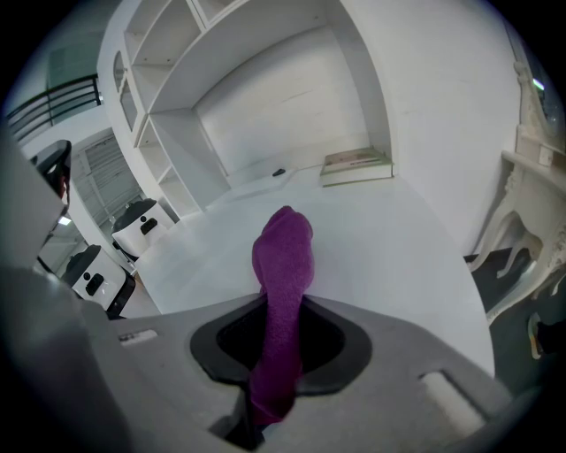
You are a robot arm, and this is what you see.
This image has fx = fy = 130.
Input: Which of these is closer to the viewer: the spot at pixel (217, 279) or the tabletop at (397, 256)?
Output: The tabletop at (397, 256) is closer.
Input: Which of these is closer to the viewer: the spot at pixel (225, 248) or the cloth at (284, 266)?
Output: The cloth at (284, 266) is closer.
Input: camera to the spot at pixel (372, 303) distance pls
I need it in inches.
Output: Around 3.6 inches.
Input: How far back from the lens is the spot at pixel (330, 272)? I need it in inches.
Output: The spot at pixel (330, 272) sits about 5.1 inches away.
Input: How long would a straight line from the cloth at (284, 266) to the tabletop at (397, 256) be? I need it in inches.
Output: They're about 4.5 inches apart.
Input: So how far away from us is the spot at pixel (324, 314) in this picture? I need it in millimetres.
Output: About 68 millimetres.
